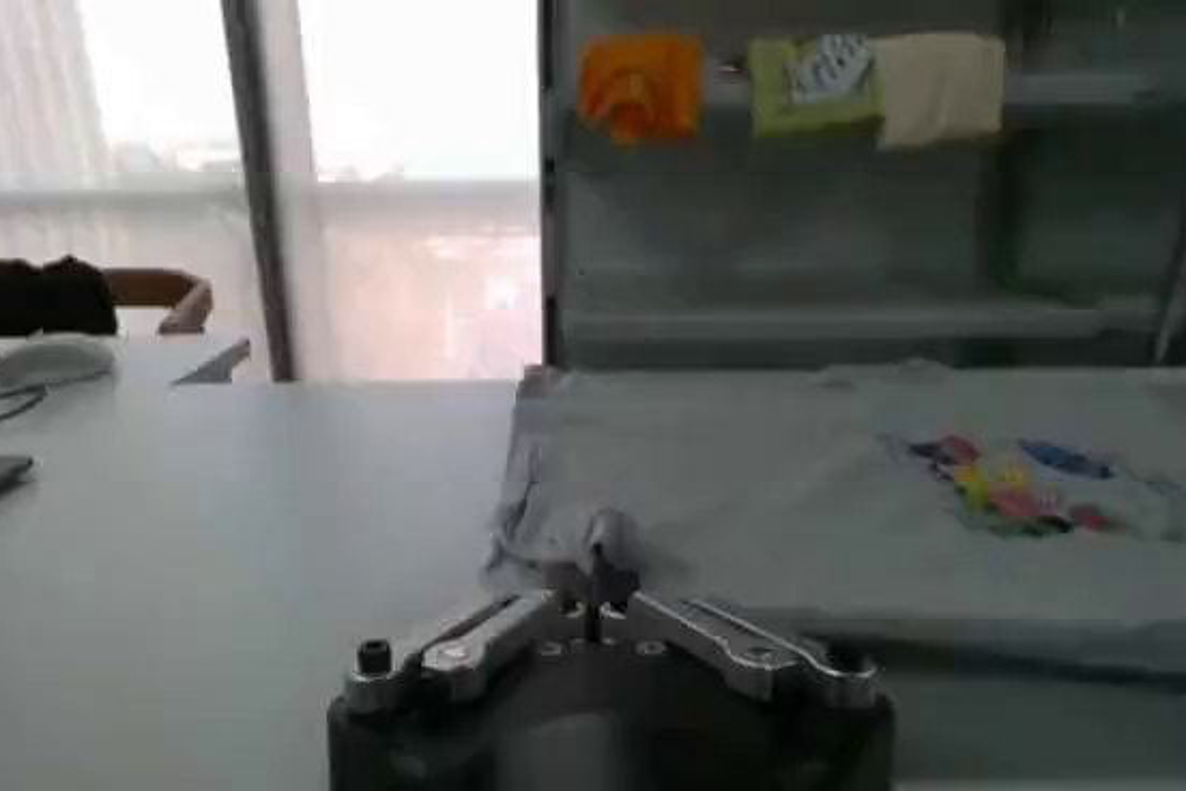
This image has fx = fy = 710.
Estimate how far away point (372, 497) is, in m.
0.431
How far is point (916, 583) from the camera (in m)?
0.330
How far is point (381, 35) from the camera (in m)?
1.612
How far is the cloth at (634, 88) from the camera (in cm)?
107.1
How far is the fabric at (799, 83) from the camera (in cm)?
108.0
